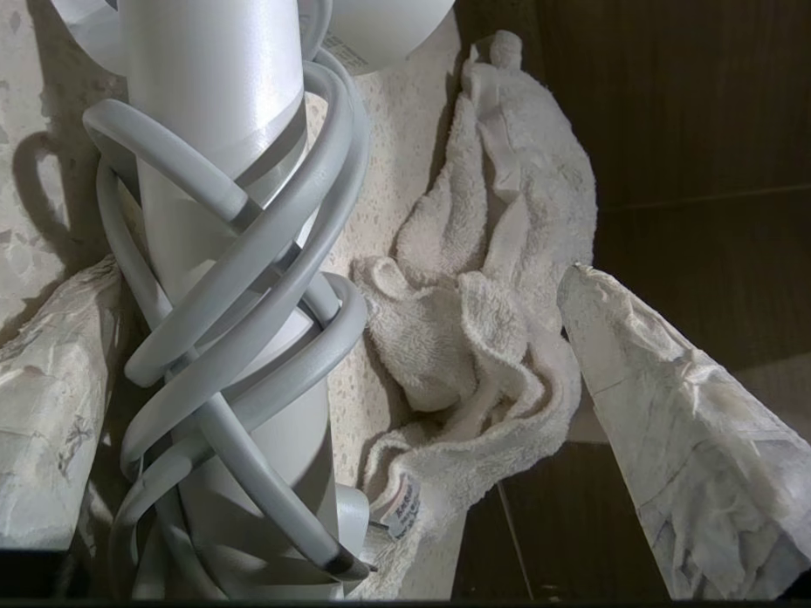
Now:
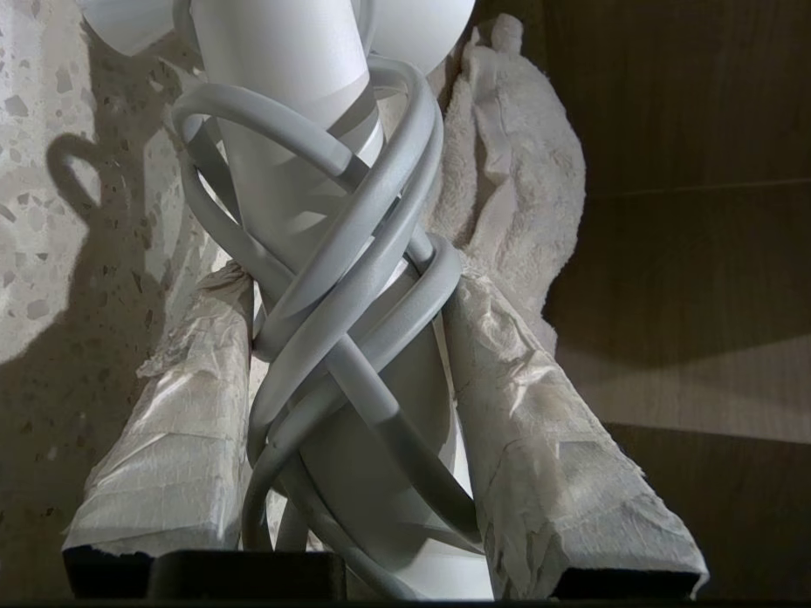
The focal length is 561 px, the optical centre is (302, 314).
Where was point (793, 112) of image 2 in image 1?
[799, 118]
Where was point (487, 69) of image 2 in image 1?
[489, 86]
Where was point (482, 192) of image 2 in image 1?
[493, 211]
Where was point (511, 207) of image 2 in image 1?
[524, 225]
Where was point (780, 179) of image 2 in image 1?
[789, 186]
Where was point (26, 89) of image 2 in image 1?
[6, 113]
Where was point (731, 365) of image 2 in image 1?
[761, 380]
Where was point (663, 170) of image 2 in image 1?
[669, 182]
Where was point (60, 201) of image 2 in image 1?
[43, 239]
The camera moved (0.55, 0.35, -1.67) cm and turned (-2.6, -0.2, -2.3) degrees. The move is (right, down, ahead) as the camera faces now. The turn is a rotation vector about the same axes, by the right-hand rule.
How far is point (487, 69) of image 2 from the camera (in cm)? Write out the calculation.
Match in image 1: (489, 86)
Lens distortion: small
With the camera's turn undone = (489, 86) rotated by (2.6, 0.2, 2.3) degrees = (505, 63)
Shift in x = 505 − 487 = 18 px
Pixels from centre = 505 − 302 = 203 px
Depth = (focal length × move right − pixels from centre × move ahead) ÷ shift = (561 × 0.55 − 203 × (-1.67)) ÷ 18 = (308.55 − (-339.01)) ÷ 18 = 647.56 ÷ 18 = 36.0 cm
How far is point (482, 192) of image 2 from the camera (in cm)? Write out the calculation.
Match in image 1: (493, 211)
Lens distortion: small
With the camera's turn undone = (493, 211) rotated by (2.6, 0.2, 2.3) degrees = (501, 192)
Shift in x = 501 − 482 = 19 px
Pixels from centre = 501 − 302 = 199 px
Depth = (focal length × move right − pixels from centre × move ahead) ÷ shift = (561 × 0.55 − 199 × (-1.67)) ÷ 19 = (308.55 − (-332.33)) ÷ 19 = 640.88 ÷ 19 = 33.7 cm
